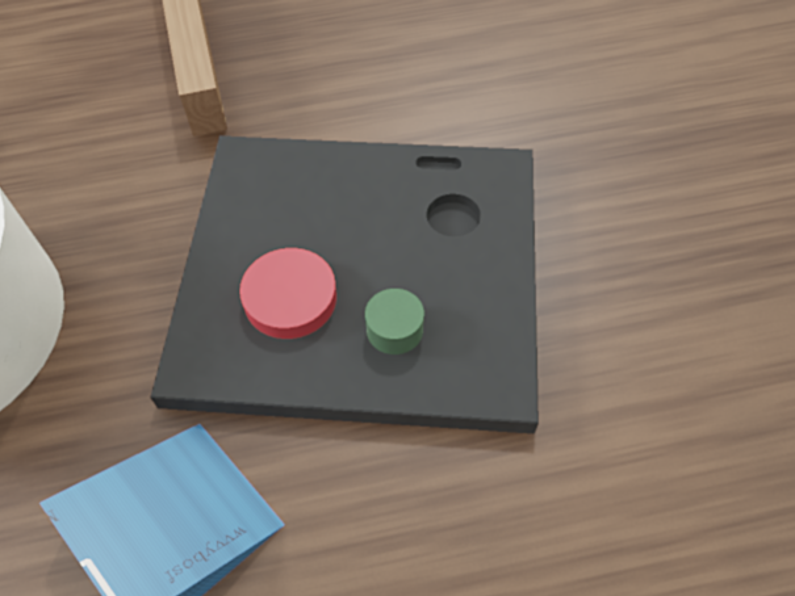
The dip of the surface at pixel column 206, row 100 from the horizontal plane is 90°.
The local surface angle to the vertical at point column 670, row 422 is 90°.
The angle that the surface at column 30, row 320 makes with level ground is 90°.
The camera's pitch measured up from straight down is 32°.
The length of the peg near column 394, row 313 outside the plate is 1 centimetre.
